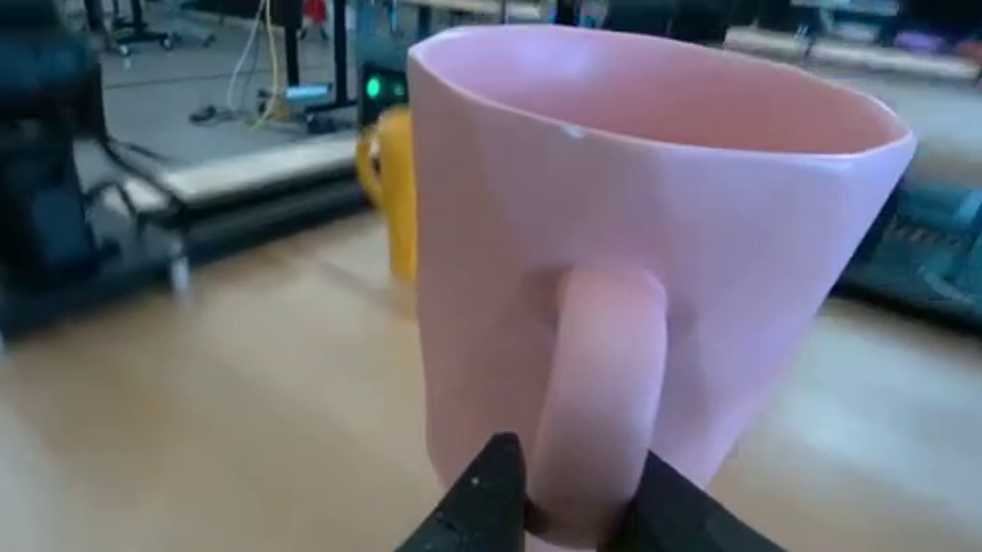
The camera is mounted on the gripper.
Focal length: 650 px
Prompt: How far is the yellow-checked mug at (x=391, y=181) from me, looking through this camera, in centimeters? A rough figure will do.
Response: 40 cm from the camera.

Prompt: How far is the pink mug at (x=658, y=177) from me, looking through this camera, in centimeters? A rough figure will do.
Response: 9 cm from the camera.

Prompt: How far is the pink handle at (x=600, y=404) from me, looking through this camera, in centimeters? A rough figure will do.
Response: 8 cm from the camera.

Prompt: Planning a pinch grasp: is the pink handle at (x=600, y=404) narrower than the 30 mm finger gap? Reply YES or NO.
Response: YES

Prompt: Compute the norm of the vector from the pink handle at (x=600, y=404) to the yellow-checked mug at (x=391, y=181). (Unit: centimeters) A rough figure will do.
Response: roughly 34 cm

